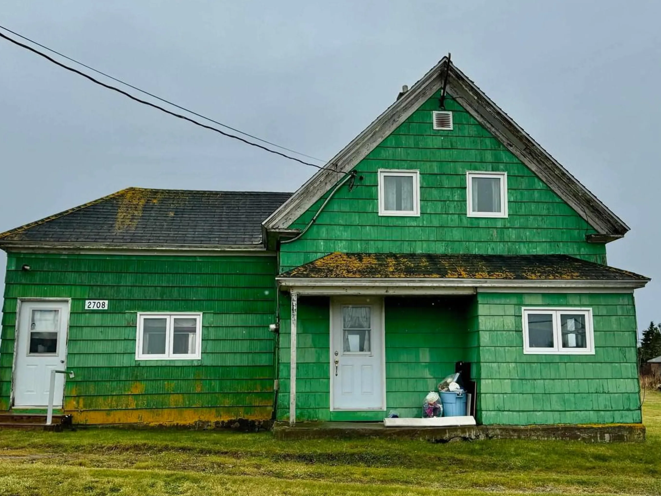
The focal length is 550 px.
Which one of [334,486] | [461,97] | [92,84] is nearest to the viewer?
[334,486]

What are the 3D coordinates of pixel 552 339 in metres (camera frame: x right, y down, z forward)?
(4.18, 1.71, 10.21)

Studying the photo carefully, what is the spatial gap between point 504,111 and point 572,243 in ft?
10.2

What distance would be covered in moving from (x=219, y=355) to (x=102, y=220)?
424cm

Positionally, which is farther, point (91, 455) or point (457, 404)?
point (457, 404)

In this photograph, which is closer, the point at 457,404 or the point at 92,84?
the point at 92,84

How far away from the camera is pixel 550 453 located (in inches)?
344

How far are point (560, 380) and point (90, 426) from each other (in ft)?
30.9

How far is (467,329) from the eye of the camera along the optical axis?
10.8m

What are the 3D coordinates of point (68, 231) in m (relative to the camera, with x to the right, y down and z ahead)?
(-5.72, -0.34, 12.32)

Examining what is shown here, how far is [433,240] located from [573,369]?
3645 millimetres

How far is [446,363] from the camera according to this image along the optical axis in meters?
10.8

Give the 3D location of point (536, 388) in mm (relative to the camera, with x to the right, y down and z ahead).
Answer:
(3782, 2568, 9936)

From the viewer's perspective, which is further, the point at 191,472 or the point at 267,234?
the point at 267,234

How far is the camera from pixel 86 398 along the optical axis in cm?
1152

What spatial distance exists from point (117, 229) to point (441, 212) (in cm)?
720

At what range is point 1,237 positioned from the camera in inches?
465

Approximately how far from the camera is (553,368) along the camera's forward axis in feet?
33.0

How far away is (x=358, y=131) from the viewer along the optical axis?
1245 cm

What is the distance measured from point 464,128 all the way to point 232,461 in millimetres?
8130

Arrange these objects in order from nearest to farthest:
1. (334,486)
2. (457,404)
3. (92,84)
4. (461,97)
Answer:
(334,486), (92,84), (457,404), (461,97)

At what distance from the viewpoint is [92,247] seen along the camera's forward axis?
39.2 feet

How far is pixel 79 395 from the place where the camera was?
11.5 m
